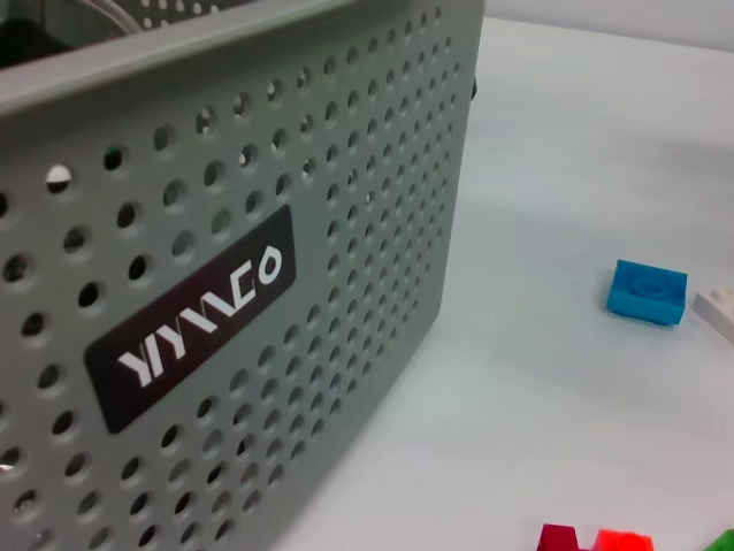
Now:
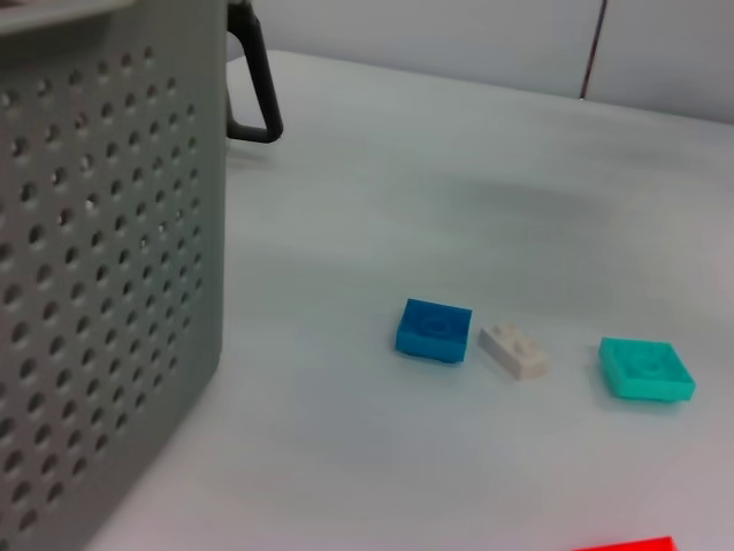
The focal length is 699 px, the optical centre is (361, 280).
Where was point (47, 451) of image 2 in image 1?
[337, 367]
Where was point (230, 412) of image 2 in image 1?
[451, 355]
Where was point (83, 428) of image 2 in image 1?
[359, 352]
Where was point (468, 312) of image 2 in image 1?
[684, 275]
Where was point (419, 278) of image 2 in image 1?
[622, 241]
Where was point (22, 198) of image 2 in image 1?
[349, 144]
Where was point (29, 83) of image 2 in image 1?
[365, 41]
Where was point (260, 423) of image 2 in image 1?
[480, 367]
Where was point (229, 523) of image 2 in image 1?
[464, 453]
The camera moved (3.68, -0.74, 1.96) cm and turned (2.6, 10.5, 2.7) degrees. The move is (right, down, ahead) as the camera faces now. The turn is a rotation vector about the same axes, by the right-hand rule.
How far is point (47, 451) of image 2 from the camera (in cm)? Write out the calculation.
In image 1: (337, 367)
Lens distortion: small
Without the rotation = (337, 367) rotated by (-2.6, -10.5, -2.7) degrees = (211, 406)
Disparity in x = 211 - 47 = 164 px
Pixels from centre = 211 - 361 = -150 px
Depth = (focal length * move right - pixels from centre * move ahead) / disparity = (699 * 3.68 - (-150) * 1.96) / 164 = (2572.32 - (-294)) / 164 = 2866.32 / 164 = 17.5 cm
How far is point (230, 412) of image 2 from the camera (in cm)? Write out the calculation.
In image 1: (451, 355)
Lens distortion: small
Without the rotation = (451, 355) rotated by (-2.6, -10.5, -2.7) degrees = (327, 385)
Disparity in x = 327 - 230 = 97 px
Pixels from centre = 327 - 361 = -34 px
Depth = (focal length * move right - pixels from centre * move ahead) / disparity = (699 * 3.68 - (-34) * 1.96) / 97 = (2572.32 - (-66.64)) / 97 = 2638.96 / 97 = 27.2 cm
